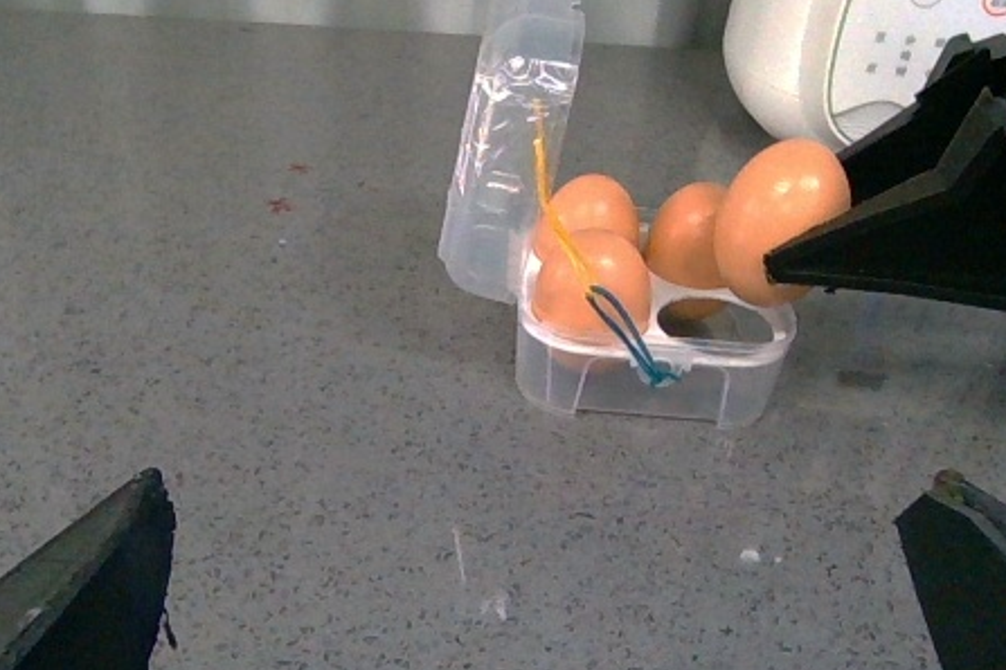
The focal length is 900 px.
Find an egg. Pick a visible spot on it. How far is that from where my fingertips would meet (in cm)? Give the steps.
Where the fingertips would meet: at (535, 504), depth ≈ 10.2 cm
Egg: at (791, 187), depth ≈ 28.5 cm
Forward = object depth - fingertip depth = 28.5 - 10.2 = 18.3 cm
Right of the fingertips ≈ 9.7 cm
Down from the fingertips ≈ -6.2 cm
Straight-line distance = √(forward² + right² + down²) = √(18.3² + 9.7² + (-6.2)²) = 21.6 cm
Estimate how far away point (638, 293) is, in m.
0.309
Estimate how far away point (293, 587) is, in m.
0.254
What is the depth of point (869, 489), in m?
0.302
